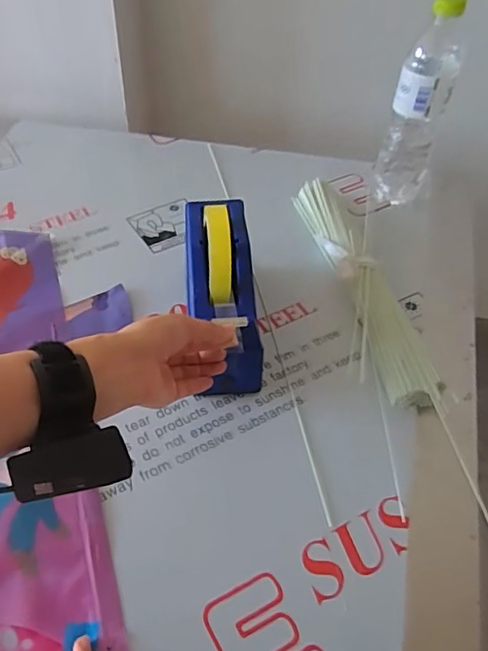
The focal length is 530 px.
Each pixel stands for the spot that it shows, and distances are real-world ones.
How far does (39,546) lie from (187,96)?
1008 millimetres

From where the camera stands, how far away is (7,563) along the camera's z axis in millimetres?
398

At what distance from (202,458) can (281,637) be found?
0.170m

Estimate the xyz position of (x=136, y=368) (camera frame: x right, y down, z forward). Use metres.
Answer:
(-0.077, 0.033, 0.364)

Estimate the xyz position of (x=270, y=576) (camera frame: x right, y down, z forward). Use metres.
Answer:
(0.020, 0.208, 0.412)

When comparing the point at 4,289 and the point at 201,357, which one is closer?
the point at 201,357

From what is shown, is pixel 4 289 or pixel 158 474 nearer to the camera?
pixel 158 474

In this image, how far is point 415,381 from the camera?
0.541 metres

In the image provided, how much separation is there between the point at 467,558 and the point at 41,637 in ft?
1.148

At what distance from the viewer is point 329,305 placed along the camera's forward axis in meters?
0.636

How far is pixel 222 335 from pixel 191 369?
59 mm

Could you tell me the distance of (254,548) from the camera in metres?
0.430

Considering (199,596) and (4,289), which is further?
(4,289)

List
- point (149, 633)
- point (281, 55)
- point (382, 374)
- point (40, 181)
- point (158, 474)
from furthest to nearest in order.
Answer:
point (281, 55) → point (40, 181) → point (382, 374) → point (158, 474) → point (149, 633)

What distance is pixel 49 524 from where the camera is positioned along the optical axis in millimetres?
424

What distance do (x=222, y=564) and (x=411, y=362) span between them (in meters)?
0.279

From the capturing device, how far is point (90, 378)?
12.86 inches

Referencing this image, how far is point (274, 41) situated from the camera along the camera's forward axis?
1000 millimetres

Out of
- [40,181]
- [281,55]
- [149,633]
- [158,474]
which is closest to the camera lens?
[149,633]

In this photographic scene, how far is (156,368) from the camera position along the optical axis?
377mm

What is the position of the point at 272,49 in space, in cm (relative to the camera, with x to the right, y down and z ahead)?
(3.6, -46.2, 101.2)

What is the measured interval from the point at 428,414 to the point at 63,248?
48.5cm

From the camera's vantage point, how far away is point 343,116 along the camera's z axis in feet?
3.631
